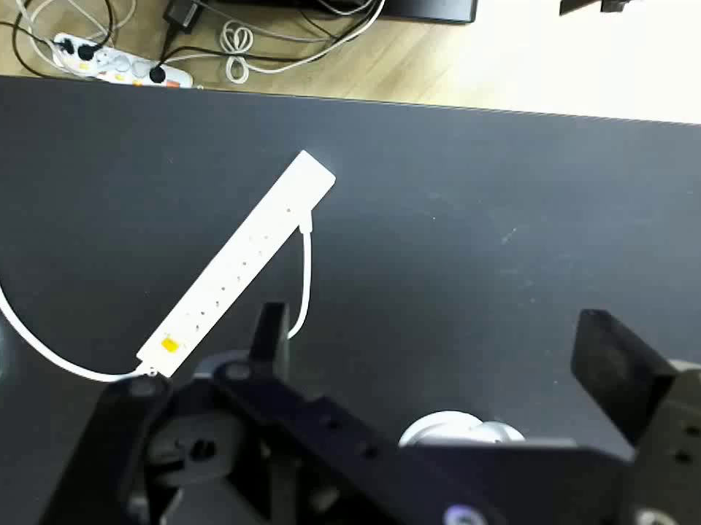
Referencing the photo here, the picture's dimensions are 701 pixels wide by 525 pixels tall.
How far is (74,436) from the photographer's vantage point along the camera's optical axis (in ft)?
2.375

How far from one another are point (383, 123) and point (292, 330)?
0.914ft

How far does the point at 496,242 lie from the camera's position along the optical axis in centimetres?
65.7

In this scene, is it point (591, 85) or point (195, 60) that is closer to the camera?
point (195, 60)

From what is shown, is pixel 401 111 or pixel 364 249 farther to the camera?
pixel 364 249

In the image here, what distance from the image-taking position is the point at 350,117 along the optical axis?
60.9 cm

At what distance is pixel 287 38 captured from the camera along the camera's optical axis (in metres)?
1.465

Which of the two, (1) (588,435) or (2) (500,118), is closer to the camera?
(2) (500,118)

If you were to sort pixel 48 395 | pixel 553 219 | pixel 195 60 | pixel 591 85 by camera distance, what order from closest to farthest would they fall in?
pixel 553 219 → pixel 48 395 → pixel 195 60 → pixel 591 85

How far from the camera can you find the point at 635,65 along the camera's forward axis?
1533mm

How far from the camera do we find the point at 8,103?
1.944 feet

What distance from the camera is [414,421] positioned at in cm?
72.8

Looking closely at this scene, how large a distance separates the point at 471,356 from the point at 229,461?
0.619m

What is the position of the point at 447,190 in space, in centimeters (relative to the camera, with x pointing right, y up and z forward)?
(11.5, 8.5, 63.6)

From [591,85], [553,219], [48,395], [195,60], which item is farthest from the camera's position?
[591,85]

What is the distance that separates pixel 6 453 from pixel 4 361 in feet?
0.476

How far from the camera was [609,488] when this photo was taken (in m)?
0.087

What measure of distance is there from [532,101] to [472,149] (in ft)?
3.488

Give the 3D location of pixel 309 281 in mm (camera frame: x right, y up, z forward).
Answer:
(-51, -24, 662)

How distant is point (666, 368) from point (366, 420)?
2.062 feet

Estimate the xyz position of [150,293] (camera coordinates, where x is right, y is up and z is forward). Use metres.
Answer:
(-0.250, -0.039, 0.663)

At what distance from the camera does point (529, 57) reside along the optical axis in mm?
1525

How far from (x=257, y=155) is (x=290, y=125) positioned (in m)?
0.052
